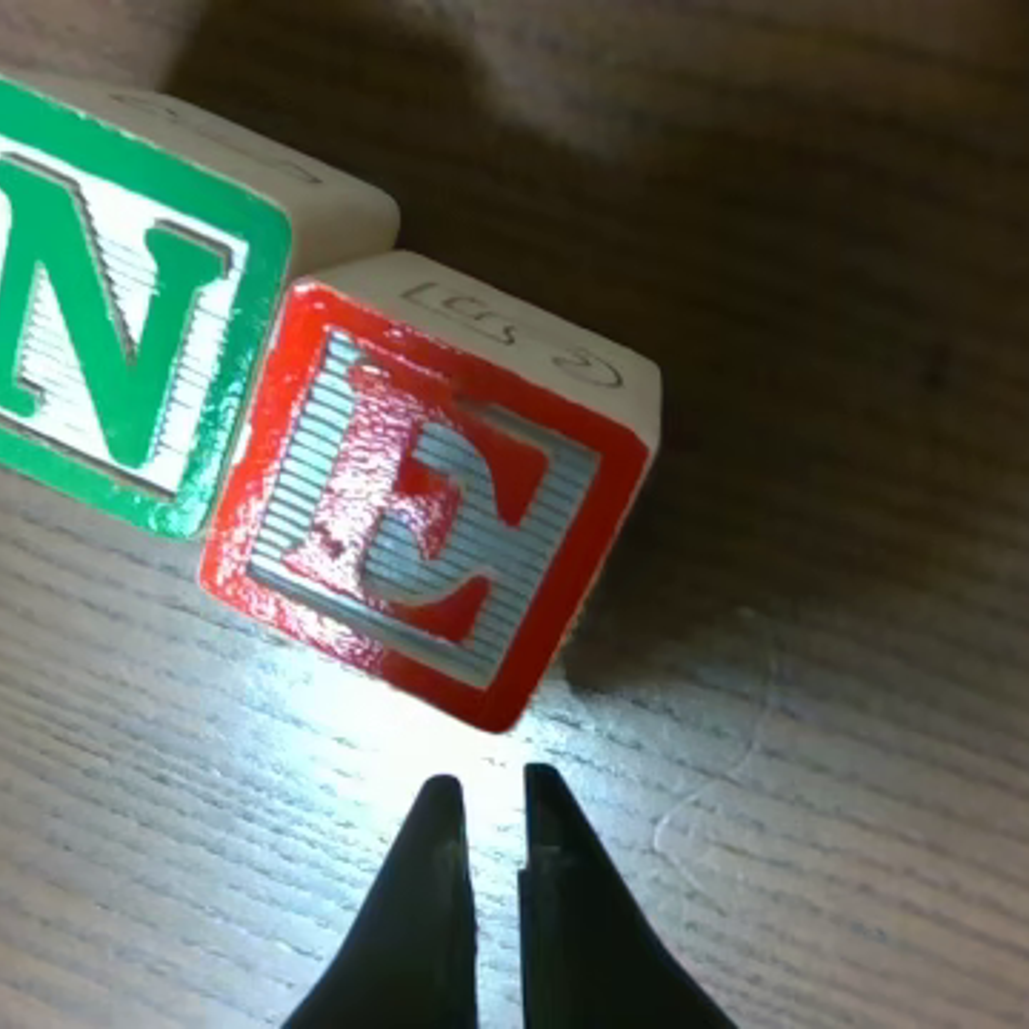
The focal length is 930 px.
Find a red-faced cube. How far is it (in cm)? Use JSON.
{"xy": [453, 424], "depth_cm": 6.9}
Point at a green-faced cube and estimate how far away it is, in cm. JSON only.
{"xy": [127, 218], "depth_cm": 7.0}
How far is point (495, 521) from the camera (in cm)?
7.1
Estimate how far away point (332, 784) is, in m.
0.120
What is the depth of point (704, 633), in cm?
10.3
